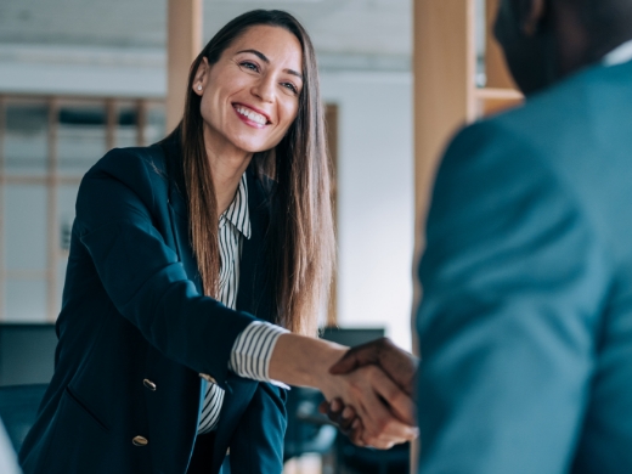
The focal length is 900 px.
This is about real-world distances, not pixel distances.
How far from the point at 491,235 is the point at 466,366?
0.30ft

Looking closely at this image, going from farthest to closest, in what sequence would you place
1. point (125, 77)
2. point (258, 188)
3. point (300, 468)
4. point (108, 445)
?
point (125, 77)
point (300, 468)
point (258, 188)
point (108, 445)

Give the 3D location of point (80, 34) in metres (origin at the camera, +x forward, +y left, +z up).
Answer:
(8.06, 2.14, 1.84)

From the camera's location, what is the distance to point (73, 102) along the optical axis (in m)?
9.23

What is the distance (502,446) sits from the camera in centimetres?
62

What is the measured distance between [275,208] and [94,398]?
0.52 metres

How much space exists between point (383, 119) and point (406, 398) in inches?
338

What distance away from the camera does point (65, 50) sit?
850 cm

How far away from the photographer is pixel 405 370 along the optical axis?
119 cm

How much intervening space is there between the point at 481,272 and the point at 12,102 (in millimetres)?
9120

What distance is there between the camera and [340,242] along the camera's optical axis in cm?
948

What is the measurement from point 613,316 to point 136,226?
895mm

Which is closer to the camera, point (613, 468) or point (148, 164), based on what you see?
point (613, 468)

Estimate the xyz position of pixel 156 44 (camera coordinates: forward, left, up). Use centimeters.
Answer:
(839, 151, 182)

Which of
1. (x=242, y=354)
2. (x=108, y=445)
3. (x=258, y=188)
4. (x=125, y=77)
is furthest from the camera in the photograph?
(x=125, y=77)

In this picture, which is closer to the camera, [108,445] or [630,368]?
[630,368]

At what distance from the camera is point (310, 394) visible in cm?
513

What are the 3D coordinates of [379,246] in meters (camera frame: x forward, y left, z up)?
(9.64, -0.68, -0.10)

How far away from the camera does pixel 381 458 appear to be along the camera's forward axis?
14.4ft

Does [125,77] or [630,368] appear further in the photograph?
[125,77]

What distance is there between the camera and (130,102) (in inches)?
366

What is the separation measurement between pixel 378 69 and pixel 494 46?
5750mm

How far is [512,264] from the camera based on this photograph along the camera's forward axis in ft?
2.02
